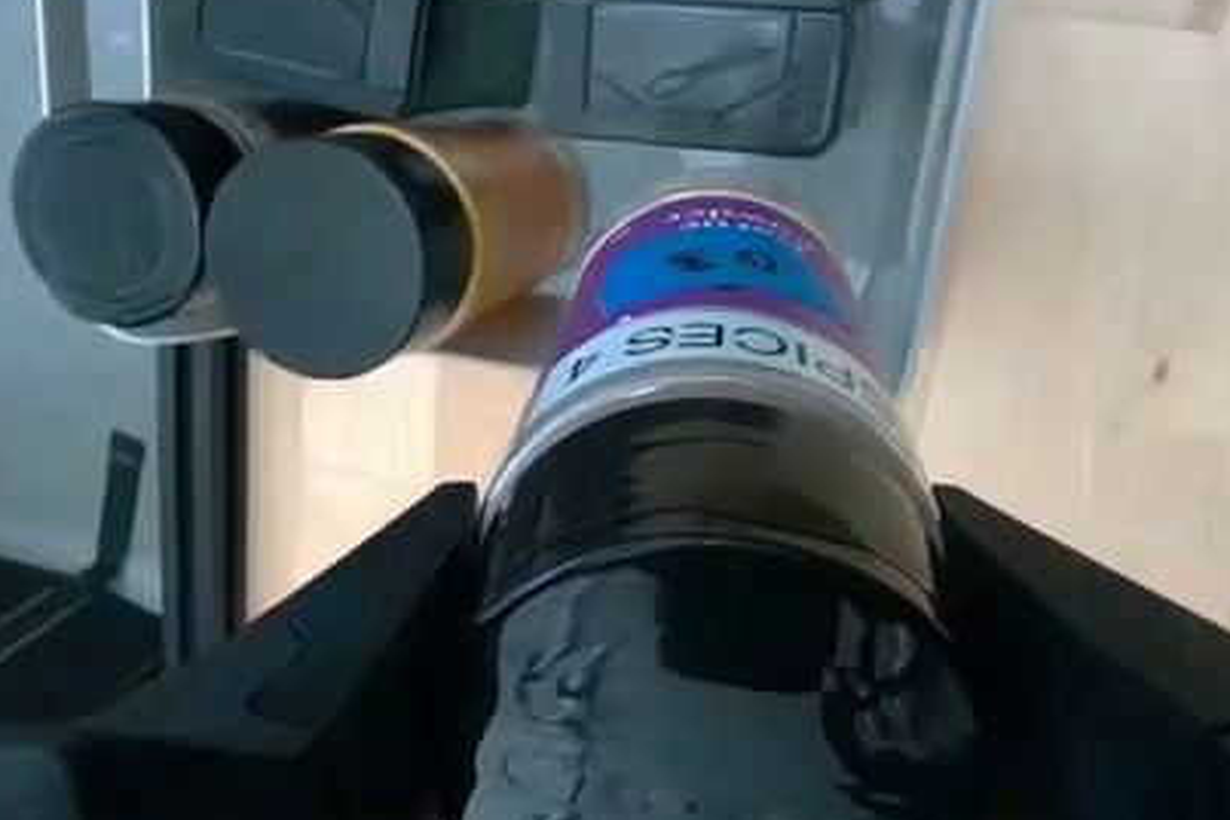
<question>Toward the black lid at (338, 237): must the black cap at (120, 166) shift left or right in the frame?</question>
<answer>right</answer>
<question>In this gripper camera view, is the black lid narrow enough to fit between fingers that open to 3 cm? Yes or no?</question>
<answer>no</answer>
